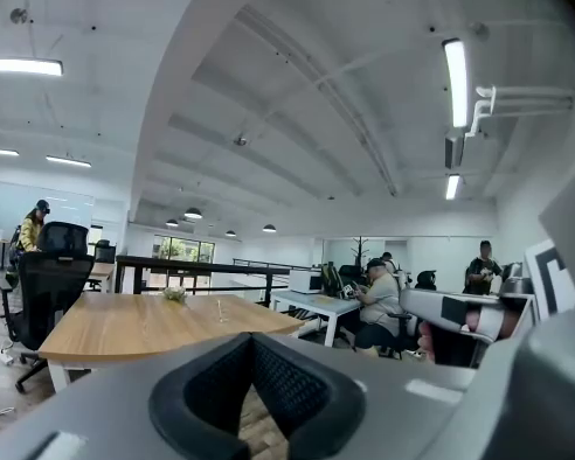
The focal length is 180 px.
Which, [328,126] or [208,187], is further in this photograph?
[208,187]

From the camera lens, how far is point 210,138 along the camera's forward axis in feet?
11.68

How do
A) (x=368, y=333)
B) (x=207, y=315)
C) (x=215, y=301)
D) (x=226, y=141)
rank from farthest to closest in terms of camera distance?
(x=226, y=141) > (x=368, y=333) > (x=215, y=301) > (x=207, y=315)

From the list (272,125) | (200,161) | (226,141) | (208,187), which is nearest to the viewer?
(272,125)

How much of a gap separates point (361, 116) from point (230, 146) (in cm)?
287.9

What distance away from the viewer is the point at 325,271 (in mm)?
2100

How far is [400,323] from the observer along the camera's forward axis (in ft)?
5.06

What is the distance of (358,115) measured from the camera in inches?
101.52

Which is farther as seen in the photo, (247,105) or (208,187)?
(208,187)

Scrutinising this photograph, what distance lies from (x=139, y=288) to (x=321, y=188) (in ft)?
20.13

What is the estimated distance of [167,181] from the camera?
5184 mm

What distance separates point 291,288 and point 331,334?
2.706 feet

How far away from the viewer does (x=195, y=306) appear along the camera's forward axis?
0.97 meters

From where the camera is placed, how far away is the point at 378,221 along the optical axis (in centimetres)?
576.1

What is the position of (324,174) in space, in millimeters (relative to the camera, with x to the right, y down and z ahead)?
(1125, -1672, 5326)

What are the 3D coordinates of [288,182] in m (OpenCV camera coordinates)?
(0.040, -1.601, 5.960)

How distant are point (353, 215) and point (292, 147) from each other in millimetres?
3357

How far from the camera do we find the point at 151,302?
2.722 feet

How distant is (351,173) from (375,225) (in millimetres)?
1974

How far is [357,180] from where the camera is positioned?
5376 millimetres

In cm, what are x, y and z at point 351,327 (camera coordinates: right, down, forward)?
(80.3, 114.3, 192.1)

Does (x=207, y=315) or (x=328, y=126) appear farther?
(x=328, y=126)

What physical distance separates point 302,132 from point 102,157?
562.9cm
